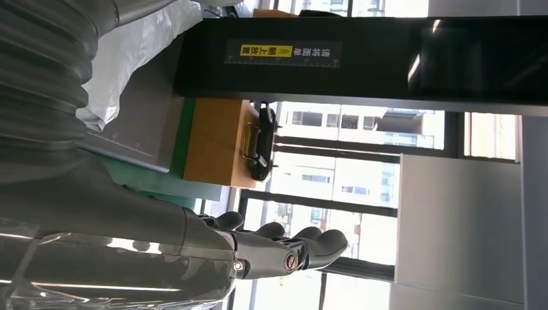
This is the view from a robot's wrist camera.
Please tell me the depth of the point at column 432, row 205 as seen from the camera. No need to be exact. It's 2.55m away.
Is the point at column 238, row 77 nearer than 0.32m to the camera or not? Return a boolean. false
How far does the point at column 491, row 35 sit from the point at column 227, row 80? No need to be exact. 0.41m or so.
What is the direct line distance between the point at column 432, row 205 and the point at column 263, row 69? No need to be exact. About 2.61m apart.
